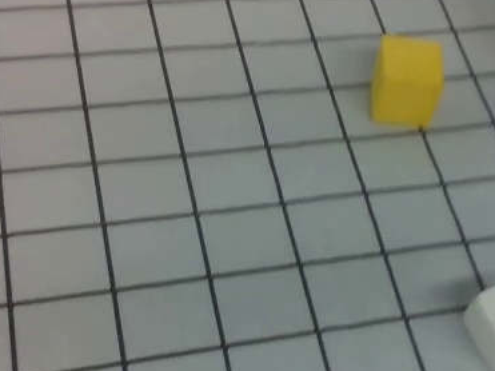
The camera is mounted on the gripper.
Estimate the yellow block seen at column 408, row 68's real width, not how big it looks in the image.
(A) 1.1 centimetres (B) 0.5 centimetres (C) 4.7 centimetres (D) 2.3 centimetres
(C)
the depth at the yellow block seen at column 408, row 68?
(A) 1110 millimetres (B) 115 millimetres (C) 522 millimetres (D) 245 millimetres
(C)
